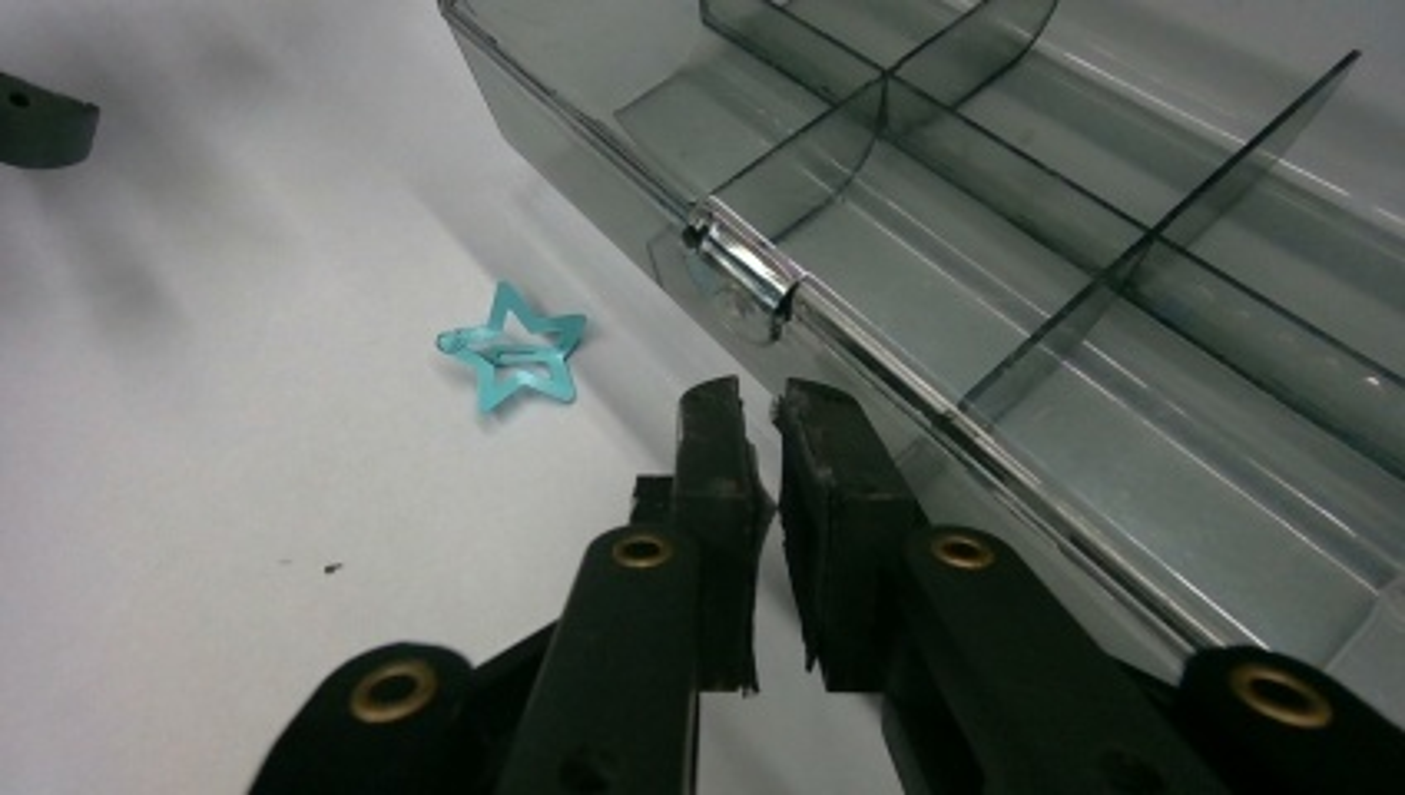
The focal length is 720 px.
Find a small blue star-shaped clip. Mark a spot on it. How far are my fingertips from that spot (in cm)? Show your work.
Where the fingertips would meet: pixel (758, 438), depth ≈ 11.2 cm
Small blue star-shaped clip: pixel (482, 346), depth ≈ 15.1 cm
Ahead = object depth - fingertip depth = 15.1 - 11.2 = 3.9 cm
Right of the fingertips ≈ -5.5 cm
Down from the fingertips ≈ -1.7 cm
Straight-line distance = √(ahead² + right² + down²) = √(3.9² + (-5.5)² + (-1.7)²) = 7.0 cm
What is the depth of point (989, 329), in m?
0.141
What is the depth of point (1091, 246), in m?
0.147
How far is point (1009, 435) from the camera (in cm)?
13.1
